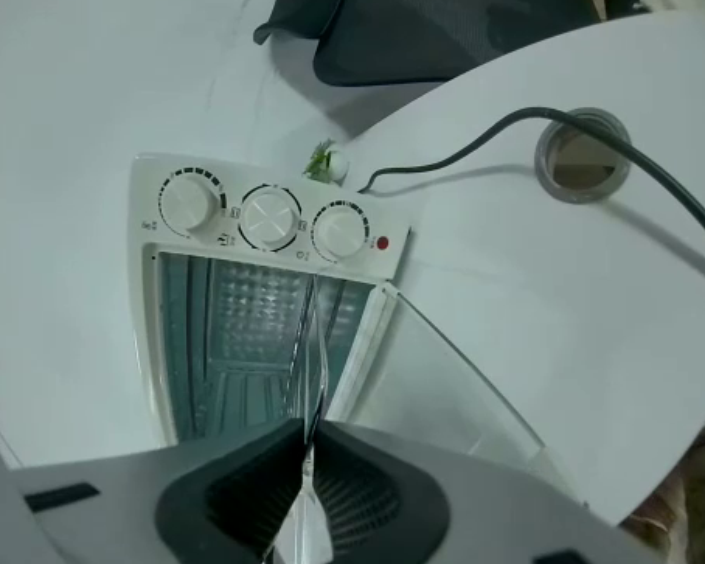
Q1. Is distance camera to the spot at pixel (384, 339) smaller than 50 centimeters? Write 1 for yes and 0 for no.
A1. 1

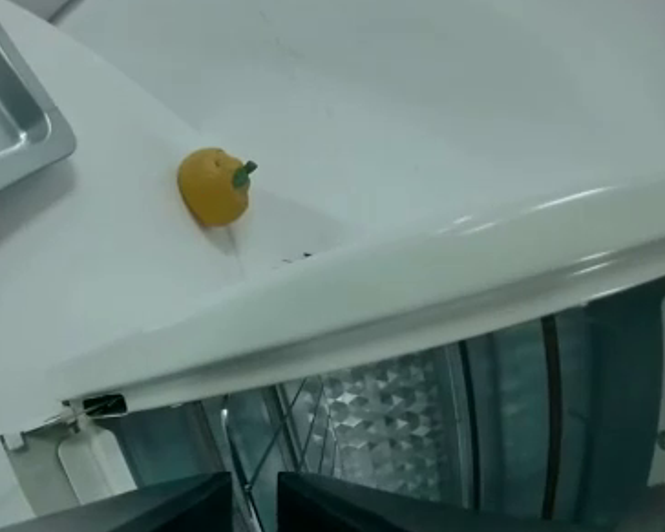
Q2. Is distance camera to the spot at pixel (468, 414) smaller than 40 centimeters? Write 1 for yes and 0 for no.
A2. 1

